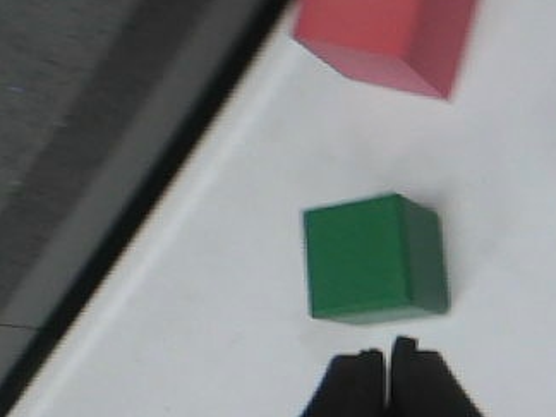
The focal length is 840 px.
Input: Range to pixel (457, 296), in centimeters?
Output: 38.3 cm
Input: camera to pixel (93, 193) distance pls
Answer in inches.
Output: 17.7 in
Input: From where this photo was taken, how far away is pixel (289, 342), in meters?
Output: 0.429 m
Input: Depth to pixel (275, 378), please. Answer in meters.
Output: 0.430 m
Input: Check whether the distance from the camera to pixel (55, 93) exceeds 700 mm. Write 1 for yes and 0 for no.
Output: 0
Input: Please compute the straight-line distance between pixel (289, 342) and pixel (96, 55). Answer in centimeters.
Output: 16.6 cm
